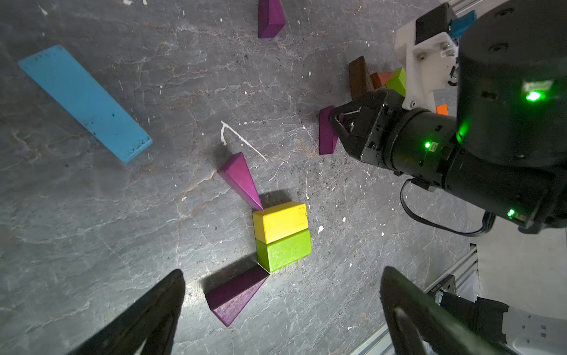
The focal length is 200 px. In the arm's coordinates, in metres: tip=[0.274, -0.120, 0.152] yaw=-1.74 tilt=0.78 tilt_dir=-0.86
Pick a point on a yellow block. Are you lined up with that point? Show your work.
Yellow block: at (282, 219)
Where the gripper would land, going straight down: (214, 233)
Error right in the image ≈ 0.067 m
Error up in the image ≈ 0.010 m
Image right, in the arm's axes = (cos(yaw), sin(yaw)) = (cos(-1.74), sin(-1.74)) = (-0.168, -0.986)
Image up, in the arm's axes = (-sin(yaw), cos(yaw)) = (0.986, -0.168)
Move = error right * image right + error up * image up = 0.067 * (-0.168, -0.986) + 0.010 * (0.986, -0.168) = (-0.001, -0.068) m
Target = tip + move = (0.274, -0.120) + (-0.001, -0.068) = (0.273, -0.188) m
Distance to move = sqrt((-0.001)^2 + (-0.068)^2) = 0.068 m
Lined up (within 0.02 m)? 0.068 >= 0.02, so no
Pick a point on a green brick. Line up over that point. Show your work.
Green brick: at (278, 253)
Where the gripper would land, going straight down: (214, 233)
Error right in the image ≈ 0.063 m
Error up in the image ≈ -0.023 m
Image right, in the arm's axes = (cos(yaw), sin(yaw)) = (cos(-1.74), sin(-1.74)) = (-0.168, -0.986)
Image up, in the arm's axes = (-sin(yaw), cos(yaw)) = (0.986, -0.168)
Move = error right * image right + error up * image up = 0.063 * (-0.168, -0.986) + (-0.023) * (0.986, -0.168) = (-0.033, -0.058) m
Target = tip + move = (0.274, -0.120) + (-0.033, -0.058) = (0.241, -0.178) m
Distance to move = sqrt((-0.033)^2 + (-0.058)^2) = 0.067 m
Already lined up (within 0.02 m)? 0.067 >= 0.02, so no
